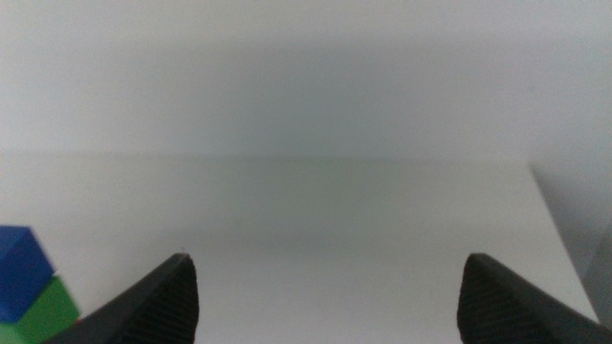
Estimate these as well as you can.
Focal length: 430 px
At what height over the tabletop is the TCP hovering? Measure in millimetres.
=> I'd estimate 272 mm.
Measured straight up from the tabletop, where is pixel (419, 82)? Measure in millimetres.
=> Its height is 123 mm.
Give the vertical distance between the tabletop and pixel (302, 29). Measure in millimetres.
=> It's 191 mm up.
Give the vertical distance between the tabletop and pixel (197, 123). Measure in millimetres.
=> It's 51 mm up.
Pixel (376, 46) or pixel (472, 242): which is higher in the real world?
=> Pixel (376, 46) is higher.
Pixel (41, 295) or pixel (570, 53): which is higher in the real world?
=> Pixel (570, 53) is higher.
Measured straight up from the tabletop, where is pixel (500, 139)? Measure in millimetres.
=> Its height is 40 mm.
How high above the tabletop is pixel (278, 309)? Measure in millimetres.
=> It's 0 mm up.
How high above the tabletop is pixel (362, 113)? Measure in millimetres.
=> It's 75 mm up.
